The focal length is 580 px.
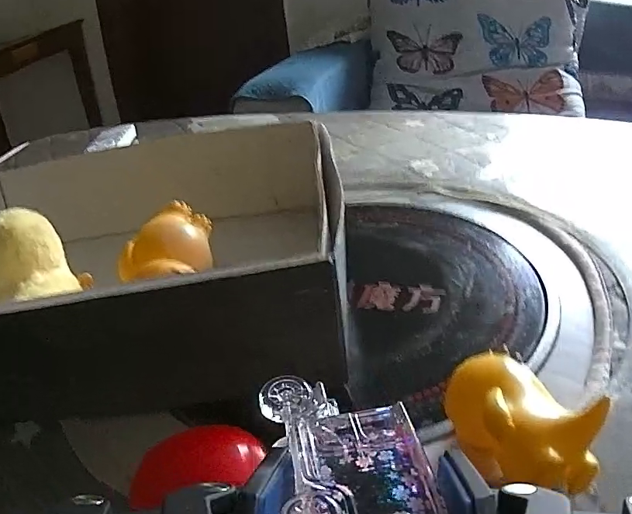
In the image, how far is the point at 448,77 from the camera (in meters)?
1.55

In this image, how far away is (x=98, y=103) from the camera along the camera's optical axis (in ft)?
8.19

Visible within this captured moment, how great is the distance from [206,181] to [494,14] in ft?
4.52

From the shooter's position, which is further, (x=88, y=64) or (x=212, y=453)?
(x=88, y=64)

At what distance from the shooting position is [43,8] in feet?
7.56

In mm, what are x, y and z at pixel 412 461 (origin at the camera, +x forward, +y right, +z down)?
(130, 23, 48)

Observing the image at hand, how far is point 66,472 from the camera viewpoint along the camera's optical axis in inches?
9.18

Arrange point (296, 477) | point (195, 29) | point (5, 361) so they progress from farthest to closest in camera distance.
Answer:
point (195, 29)
point (5, 361)
point (296, 477)

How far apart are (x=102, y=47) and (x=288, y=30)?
88.0cm

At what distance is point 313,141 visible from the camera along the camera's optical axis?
387mm

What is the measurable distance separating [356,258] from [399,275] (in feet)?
0.12

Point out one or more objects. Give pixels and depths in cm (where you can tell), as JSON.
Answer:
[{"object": "box", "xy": [94, 329], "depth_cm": 23.1}, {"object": "yellow chick", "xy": [24, 255], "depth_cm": 26.1}, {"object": "clear charm", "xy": [365, 484]}]

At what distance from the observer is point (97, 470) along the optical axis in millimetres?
232

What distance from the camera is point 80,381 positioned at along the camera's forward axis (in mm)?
248

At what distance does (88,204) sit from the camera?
1.332 feet

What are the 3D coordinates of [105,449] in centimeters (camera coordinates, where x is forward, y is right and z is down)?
(24.3, -9.9, 8.6)

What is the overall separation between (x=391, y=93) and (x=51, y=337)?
150.8cm

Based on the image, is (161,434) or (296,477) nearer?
(296,477)
